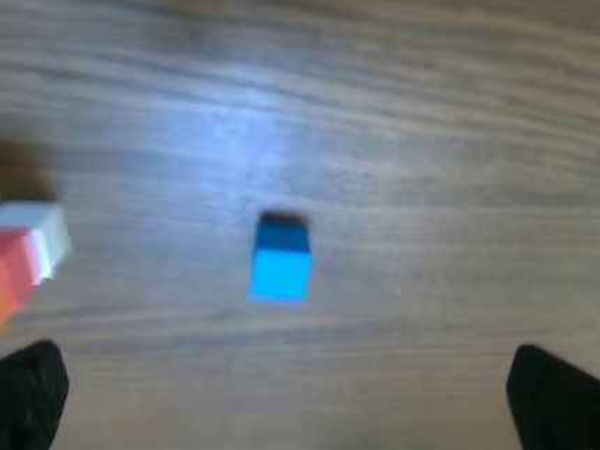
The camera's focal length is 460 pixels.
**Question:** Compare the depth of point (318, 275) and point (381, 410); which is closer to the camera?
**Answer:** Point (318, 275) is the nearer one.

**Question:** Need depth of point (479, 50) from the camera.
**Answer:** About 7.7 inches from the camera.

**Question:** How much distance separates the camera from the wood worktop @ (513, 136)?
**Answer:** Close to 8.5 inches.

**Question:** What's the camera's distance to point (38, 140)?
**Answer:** It's 7.7 inches away.

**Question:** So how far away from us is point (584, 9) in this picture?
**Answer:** The camera is 7.5 inches from point (584, 9).

